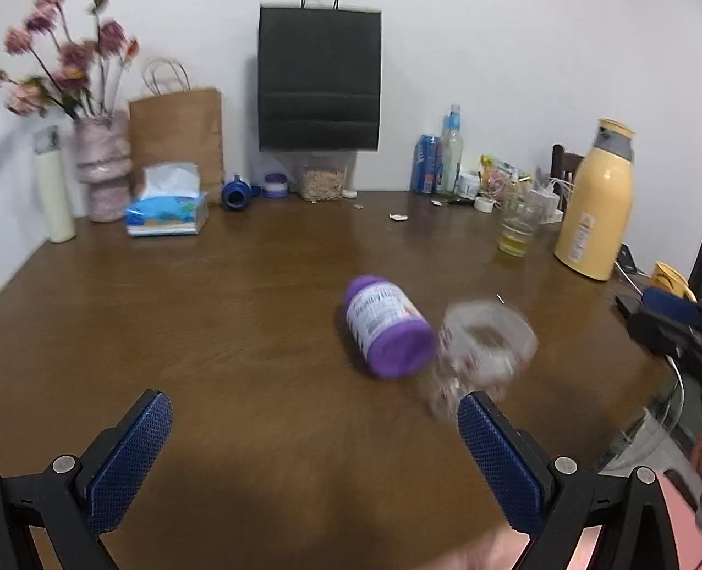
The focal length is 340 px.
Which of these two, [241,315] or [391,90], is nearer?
[241,315]

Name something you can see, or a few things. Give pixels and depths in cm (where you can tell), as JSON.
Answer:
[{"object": "wooden table", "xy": [218, 329], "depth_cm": 33.4}, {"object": "clear cup", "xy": [484, 345]}, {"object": "purple bottle", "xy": [384, 332], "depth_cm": 27.0}]

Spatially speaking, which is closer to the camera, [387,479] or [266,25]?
[387,479]

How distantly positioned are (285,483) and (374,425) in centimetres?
8.5

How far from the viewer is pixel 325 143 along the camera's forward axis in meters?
0.67

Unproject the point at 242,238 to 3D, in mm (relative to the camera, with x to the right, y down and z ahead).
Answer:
(-179, -78, 541)

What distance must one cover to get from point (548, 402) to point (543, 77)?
1.12m

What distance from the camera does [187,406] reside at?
0.793 feet

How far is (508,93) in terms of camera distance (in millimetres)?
869

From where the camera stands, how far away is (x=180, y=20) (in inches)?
20.01

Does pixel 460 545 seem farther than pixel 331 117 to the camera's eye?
No

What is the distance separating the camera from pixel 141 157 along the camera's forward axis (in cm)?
60.3

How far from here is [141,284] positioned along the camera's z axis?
389 mm

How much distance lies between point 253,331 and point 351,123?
51.5 centimetres

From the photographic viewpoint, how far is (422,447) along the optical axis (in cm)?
23.7

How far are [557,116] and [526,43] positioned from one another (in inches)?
11.59

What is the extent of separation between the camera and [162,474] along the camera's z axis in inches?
7.22

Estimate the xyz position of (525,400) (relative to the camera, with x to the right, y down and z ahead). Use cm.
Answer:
(17.2, 10.9, 28.4)
